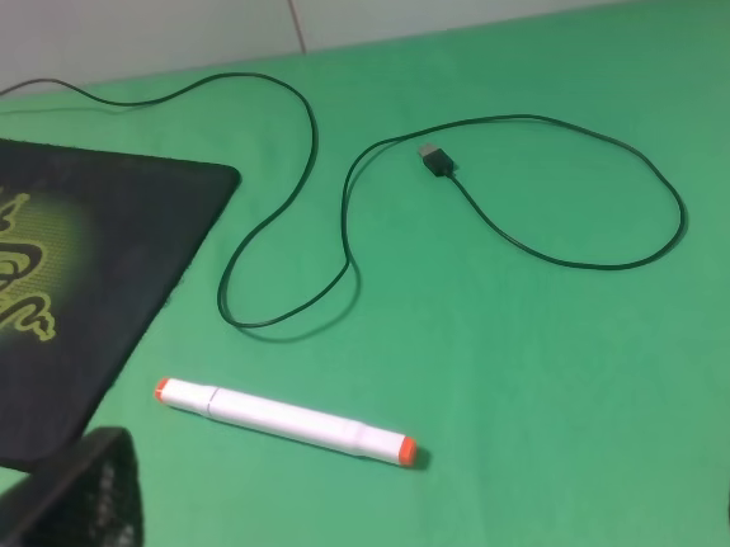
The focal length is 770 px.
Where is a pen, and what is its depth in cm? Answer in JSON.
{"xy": [282, 420], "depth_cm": 41.1}
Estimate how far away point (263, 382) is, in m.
0.449
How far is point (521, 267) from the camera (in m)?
0.490
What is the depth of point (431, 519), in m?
0.377
